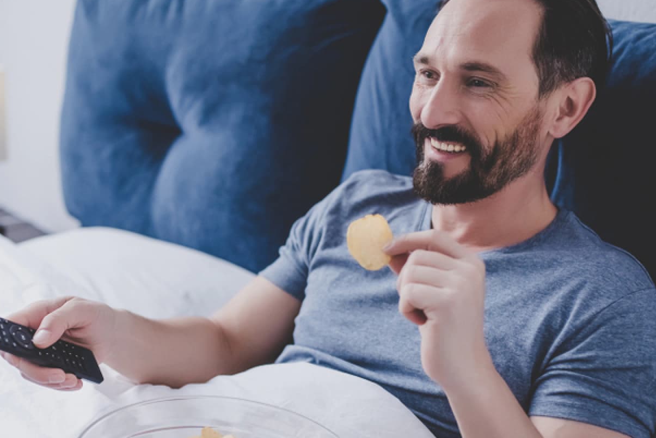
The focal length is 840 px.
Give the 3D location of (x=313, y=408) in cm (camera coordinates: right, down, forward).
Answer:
(-2, 21, 92)

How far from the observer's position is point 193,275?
1.40 m

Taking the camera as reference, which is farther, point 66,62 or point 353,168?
point 66,62

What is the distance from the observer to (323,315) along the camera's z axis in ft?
3.78

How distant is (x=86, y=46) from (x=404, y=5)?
0.76 m

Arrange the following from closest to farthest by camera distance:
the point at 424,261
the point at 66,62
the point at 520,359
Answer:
the point at 424,261, the point at 520,359, the point at 66,62

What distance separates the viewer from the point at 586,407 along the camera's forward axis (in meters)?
0.88

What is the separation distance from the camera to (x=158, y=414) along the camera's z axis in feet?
2.90

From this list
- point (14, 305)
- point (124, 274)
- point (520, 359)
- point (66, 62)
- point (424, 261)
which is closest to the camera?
point (424, 261)

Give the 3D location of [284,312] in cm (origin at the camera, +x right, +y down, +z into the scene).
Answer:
(-7, 14, 126)

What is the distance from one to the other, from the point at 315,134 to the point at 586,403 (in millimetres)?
674

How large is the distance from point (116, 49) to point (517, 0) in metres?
0.90

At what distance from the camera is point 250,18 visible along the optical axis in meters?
1.44

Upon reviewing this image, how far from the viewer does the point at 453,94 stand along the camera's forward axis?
40.4 inches

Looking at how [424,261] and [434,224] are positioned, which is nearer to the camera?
[424,261]

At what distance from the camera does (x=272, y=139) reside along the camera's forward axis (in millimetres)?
1394

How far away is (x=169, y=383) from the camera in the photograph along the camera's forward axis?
3.63 feet

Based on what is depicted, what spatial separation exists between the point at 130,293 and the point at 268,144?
0.33 m

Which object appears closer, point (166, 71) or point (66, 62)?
point (166, 71)

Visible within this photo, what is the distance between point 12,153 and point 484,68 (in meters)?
2.02

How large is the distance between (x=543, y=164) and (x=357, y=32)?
0.45 meters

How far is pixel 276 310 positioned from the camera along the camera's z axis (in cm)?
125

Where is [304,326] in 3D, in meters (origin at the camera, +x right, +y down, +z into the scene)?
(-0.03, 0.15, 1.17)
